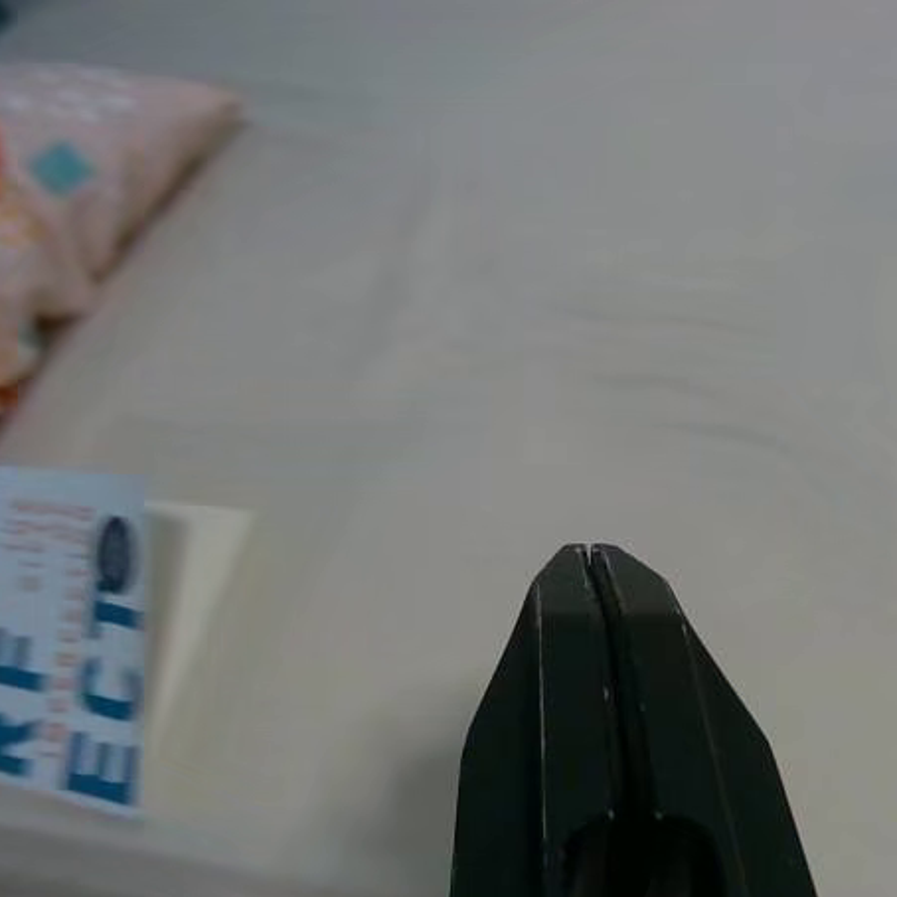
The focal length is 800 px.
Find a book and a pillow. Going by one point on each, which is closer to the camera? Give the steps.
Book: pixel (16, 562), depth ≈ 37.8 cm
Pillow: pixel (30, 168), depth ≈ 54.1 cm
Comparison: 37.8 < 54.1
Closer: book
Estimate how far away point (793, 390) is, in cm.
41.7
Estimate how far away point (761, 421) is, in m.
0.41
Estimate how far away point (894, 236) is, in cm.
47.8
